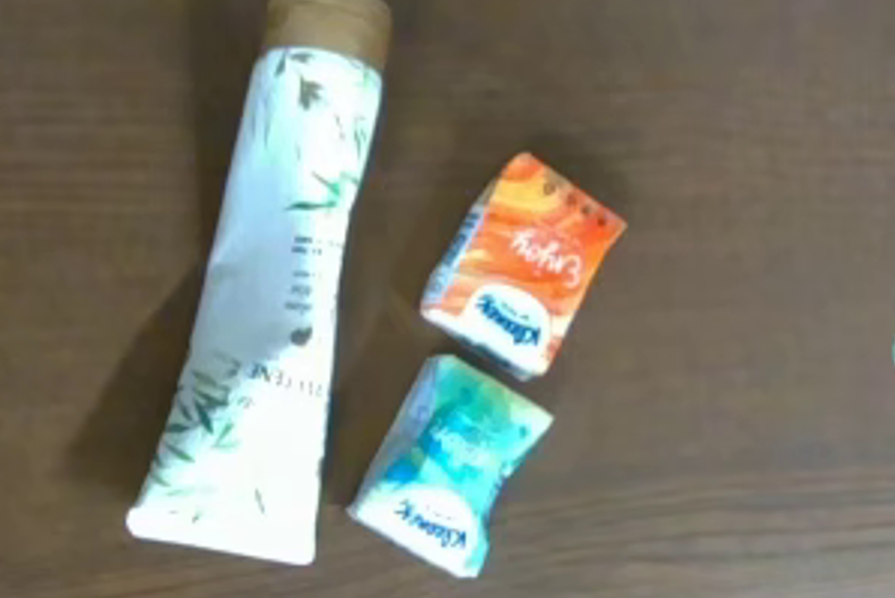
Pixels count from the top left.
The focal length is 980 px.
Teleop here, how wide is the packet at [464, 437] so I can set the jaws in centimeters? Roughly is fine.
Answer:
5 cm
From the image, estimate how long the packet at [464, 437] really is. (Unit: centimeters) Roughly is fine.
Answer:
7 cm
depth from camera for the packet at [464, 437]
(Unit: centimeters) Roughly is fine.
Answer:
36 cm
